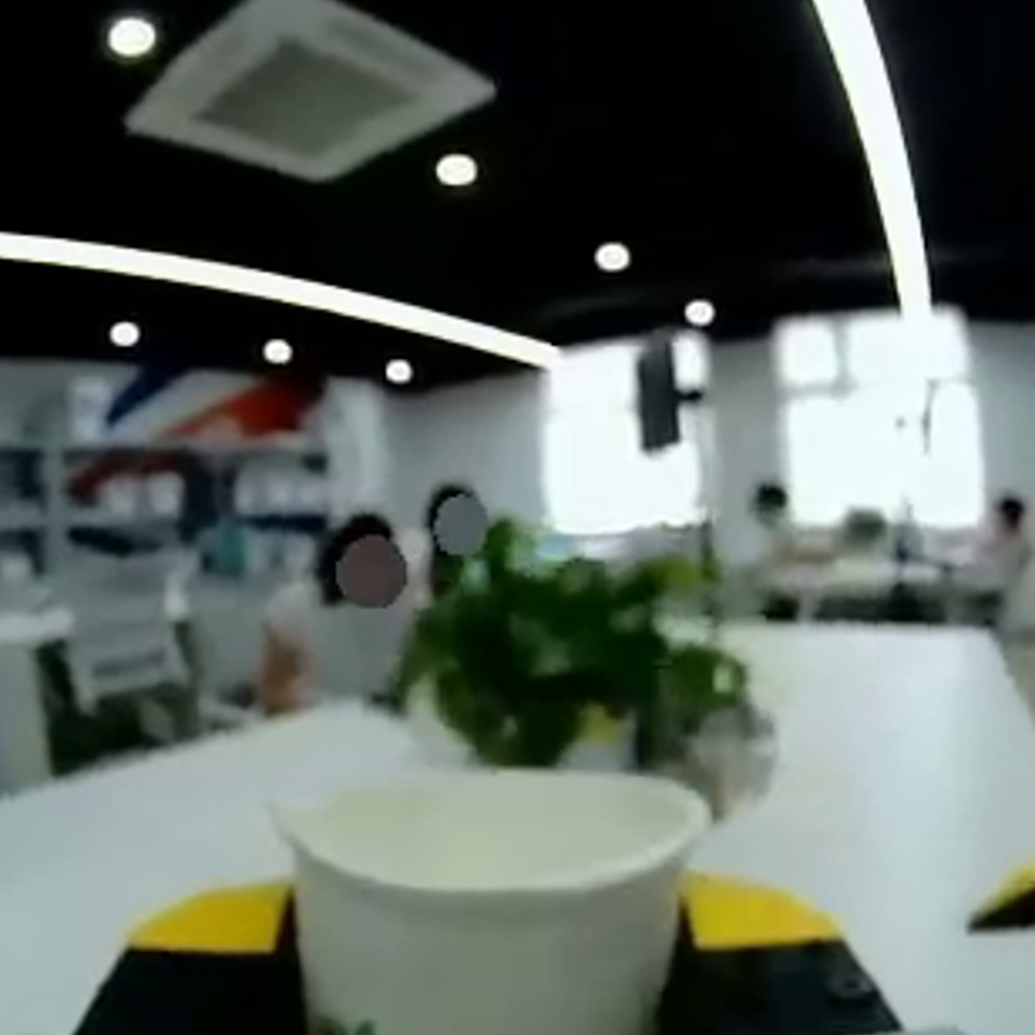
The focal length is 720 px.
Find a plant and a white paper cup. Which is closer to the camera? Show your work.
Plant: at (542, 646), depth ~ 66.3 cm
White paper cup: at (492, 915), depth ~ 7.6 cm
Depths: 7.6 < 66.3
Closer: white paper cup
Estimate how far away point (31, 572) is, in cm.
436.3
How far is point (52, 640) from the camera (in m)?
2.432
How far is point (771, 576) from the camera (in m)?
3.286
